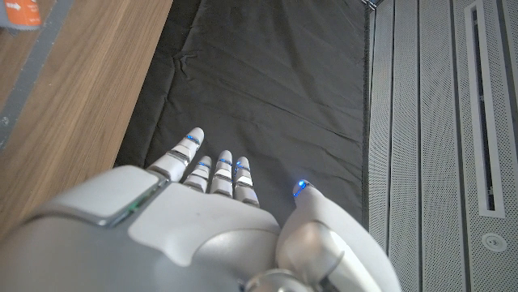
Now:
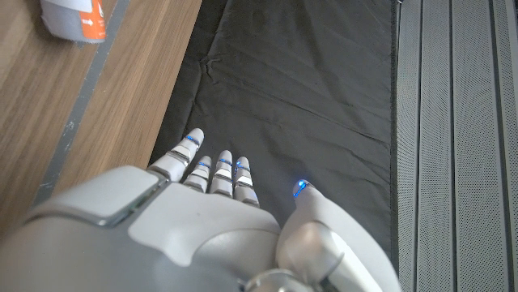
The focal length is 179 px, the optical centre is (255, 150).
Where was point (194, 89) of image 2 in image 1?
[167, 85]
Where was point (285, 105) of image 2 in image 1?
[262, 104]
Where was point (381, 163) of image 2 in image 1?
[354, 161]
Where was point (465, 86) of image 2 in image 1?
[430, 90]
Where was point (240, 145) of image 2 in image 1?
[216, 143]
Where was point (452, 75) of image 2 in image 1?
[419, 80]
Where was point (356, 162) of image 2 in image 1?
[330, 161]
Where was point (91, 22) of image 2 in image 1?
[18, 6]
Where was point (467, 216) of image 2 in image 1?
[430, 210]
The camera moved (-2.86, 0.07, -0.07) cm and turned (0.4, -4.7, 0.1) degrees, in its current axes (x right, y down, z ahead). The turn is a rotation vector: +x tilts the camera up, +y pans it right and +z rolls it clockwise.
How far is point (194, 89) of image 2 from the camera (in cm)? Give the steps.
Match in image 1: (167, 85)
Lens distortion: small, but non-square pixels can throw off triangulation
Depth by eye ≈ 53.6 cm
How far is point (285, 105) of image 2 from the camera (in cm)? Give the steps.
Match in image 1: (262, 104)
Lens distortion: small
Without the rotation = (262, 104) rotated by (-0.4, 4.7, -0.1) degrees = (277, 105)
Parallax in x = 277 - 285 = -8 px, too small to triangulate
Depth by eye ≈ 61.8 cm
